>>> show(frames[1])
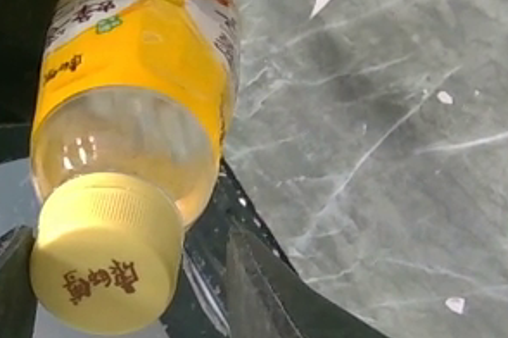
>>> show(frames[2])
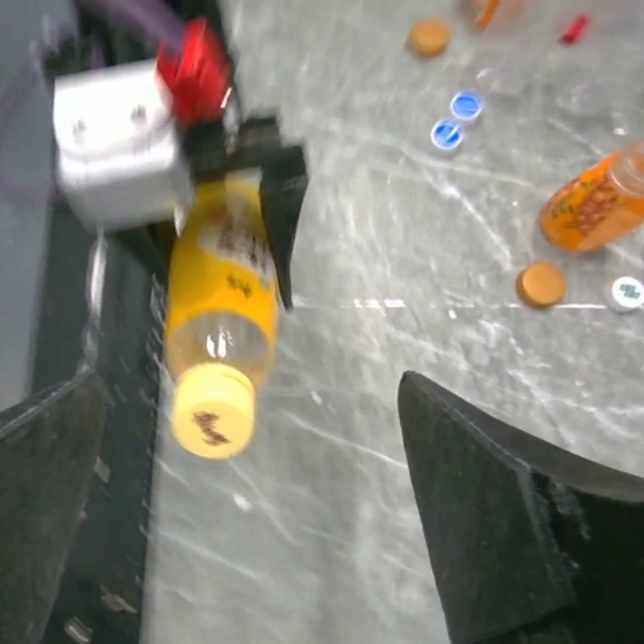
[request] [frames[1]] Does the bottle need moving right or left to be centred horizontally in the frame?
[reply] right
